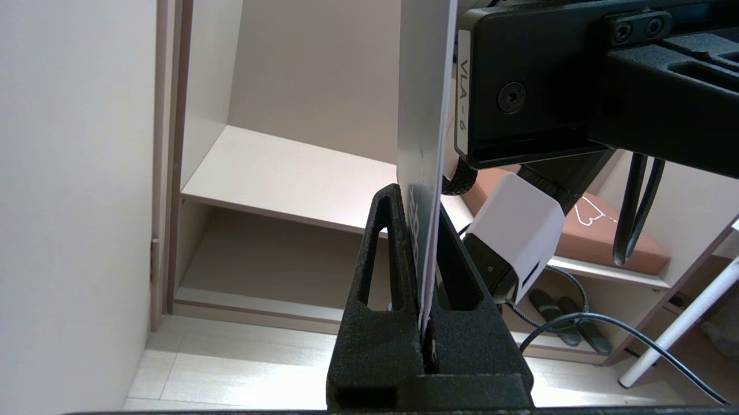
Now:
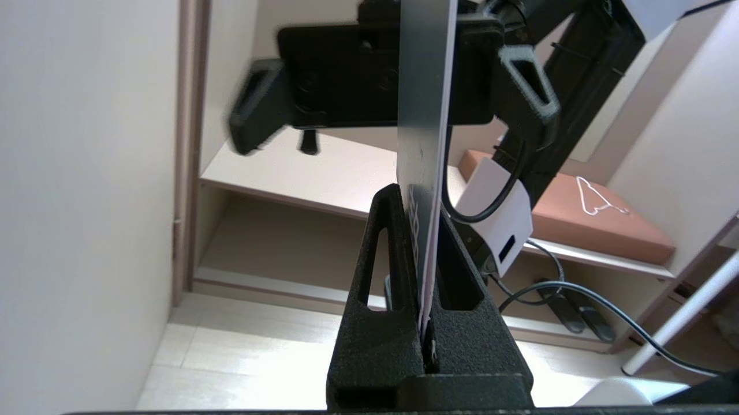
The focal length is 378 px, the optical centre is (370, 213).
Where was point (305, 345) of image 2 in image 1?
[296, 368]
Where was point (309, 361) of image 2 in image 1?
[301, 385]
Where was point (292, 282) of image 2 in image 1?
[280, 300]
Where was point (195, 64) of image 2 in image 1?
[175, 72]
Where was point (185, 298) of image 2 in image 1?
[164, 322]
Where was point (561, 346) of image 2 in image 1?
[557, 360]
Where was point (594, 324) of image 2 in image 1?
[591, 337]
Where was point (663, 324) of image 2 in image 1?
[661, 334]
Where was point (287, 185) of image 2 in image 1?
[275, 199]
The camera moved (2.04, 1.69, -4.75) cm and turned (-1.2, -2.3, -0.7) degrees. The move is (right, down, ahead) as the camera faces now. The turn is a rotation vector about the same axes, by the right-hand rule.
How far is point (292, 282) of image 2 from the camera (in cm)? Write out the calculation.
Match in image 1: (280, 300)
Lens distortion: small
Corrected for the turn = (280, 300) rotated by (1.2, 2.3, 0.7) degrees = (295, 290)
Shift in y = 290 - 282 = 8 px, too small to triangulate
Depth ~ 114.8 cm
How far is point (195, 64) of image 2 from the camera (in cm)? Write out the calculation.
Match in image 1: (175, 72)
Lens distortion: small
Corrected for the turn = (175, 72) rotated by (1.2, 2.3, 0.7) degrees = (194, 64)
Shift in x = 194 - 195 = -1 px, too small to triangulate
Depth ~ 74.6 cm
